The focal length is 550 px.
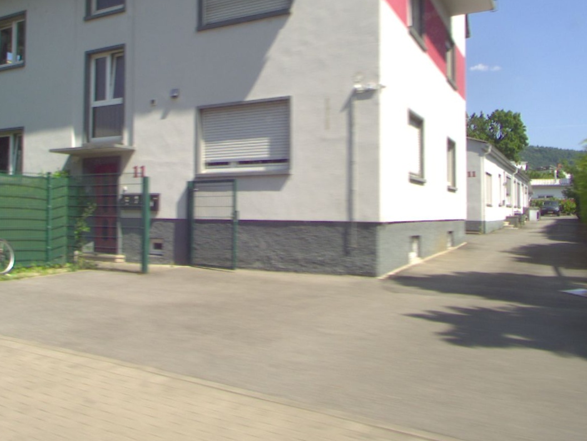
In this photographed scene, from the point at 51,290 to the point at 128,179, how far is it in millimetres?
4561

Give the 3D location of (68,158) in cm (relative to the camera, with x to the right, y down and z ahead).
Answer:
(-561, -148, 1298)

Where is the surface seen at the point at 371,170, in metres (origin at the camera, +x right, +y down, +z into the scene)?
(1.35, -0.85, 9.88)

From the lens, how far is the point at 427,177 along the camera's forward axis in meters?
13.3

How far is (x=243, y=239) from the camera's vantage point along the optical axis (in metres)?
11.0

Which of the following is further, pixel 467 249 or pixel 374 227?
pixel 467 249

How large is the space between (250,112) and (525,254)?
9502 mm

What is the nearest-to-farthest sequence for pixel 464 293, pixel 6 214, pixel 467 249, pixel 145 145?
1. pixel 464 293
2. pixel 6 214
3. pixel 145 145
4. pixel 467 249

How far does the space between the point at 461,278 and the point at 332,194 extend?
272 centimetres

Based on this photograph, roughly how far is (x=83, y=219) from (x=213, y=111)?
4.28 m

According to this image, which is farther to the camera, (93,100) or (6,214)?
(93,100)

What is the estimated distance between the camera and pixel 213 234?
11.2m

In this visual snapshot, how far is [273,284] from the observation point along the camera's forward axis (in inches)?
358

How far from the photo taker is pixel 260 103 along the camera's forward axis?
10844mm

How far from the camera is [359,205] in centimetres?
997

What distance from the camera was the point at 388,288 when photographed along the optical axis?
8968 mm

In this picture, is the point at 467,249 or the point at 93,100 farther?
the point at 467,249

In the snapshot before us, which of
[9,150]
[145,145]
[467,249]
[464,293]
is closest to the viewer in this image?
[464,293]

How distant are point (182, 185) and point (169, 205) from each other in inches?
20.7

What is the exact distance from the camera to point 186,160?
11480 mm

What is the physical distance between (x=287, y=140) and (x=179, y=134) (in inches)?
98.9

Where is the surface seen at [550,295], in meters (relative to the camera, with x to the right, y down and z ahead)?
(3.83, 1.07, 8.86)

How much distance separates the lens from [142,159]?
39.3ft
